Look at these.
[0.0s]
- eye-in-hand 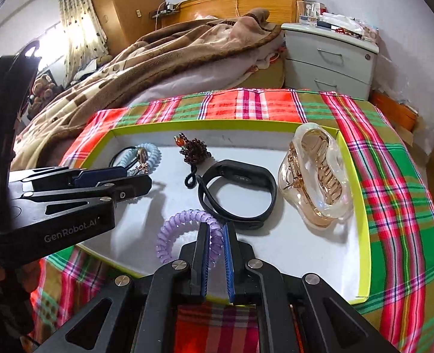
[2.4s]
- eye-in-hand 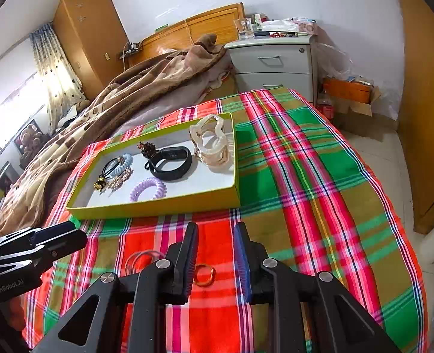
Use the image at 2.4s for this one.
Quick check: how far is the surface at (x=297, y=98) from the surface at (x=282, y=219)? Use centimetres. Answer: 26.6
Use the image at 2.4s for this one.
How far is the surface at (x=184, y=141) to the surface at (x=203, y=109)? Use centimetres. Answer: 10.5
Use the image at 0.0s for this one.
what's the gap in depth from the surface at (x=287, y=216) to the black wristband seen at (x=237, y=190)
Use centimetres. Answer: 2.3
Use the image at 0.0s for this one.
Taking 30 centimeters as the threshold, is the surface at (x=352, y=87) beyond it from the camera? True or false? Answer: True
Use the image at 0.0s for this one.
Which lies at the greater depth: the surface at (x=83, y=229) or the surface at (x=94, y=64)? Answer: surface at (x=94, y=64)
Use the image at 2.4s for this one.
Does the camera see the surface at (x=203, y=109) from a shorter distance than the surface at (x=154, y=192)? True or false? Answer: False
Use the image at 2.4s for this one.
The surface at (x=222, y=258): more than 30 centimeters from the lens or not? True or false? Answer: False
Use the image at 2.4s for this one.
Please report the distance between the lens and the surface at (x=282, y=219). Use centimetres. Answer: 16.5
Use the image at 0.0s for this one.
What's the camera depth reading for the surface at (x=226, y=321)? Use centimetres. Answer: 9.6
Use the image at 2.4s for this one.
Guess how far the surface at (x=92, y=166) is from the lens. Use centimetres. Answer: 30.6
